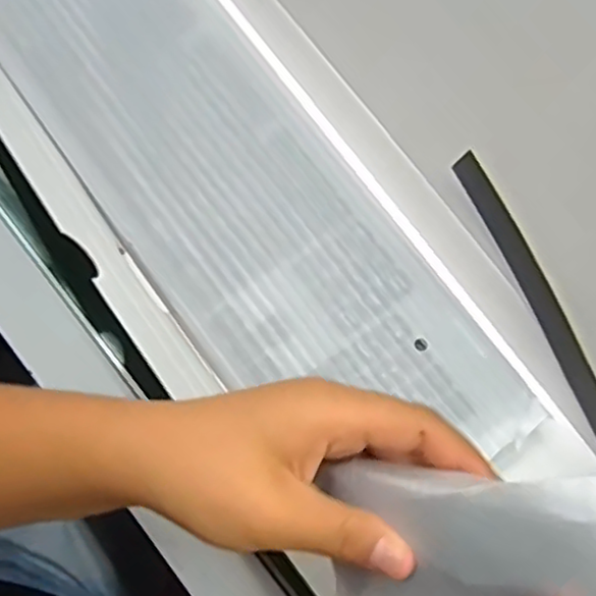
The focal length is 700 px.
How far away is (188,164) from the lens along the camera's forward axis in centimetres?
44.8

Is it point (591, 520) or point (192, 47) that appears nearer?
point (591, 520)

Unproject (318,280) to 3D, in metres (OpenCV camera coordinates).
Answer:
(0.012, -0.009, 0.419)

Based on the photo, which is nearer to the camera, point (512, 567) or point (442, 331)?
point (512, 567)

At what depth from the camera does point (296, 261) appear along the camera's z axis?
16.63 inches

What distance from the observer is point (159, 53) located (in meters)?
0.469

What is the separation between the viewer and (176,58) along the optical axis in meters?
0.468

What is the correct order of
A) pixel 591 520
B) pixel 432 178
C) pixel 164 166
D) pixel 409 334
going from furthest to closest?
pixel 432 178, pixel 164 166, pixel 409 334, pixel 591 520

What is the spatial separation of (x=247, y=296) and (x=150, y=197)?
0.089 m

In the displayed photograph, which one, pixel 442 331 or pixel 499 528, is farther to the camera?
pixel 442 331

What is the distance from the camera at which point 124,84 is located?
467 millimetres

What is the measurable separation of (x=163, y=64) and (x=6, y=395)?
25.9 centimetres

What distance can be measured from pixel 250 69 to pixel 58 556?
1.195 ft

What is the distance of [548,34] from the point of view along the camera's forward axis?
482 millimetres

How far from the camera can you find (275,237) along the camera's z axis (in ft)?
1.405

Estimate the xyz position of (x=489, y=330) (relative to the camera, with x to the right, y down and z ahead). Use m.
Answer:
(0.113, 0.020, 0.416)

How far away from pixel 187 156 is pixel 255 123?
0.047 metres

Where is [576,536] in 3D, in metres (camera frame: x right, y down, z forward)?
(0.082, 0.070, 0.200)

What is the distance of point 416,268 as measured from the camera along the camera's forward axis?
1.390ft

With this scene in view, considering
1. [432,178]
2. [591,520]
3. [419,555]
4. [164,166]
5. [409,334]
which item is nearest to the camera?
[591,520]

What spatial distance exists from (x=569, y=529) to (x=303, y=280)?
24.4 centimetres

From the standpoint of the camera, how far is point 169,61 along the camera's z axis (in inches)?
18.38

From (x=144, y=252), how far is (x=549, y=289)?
0.238 meters
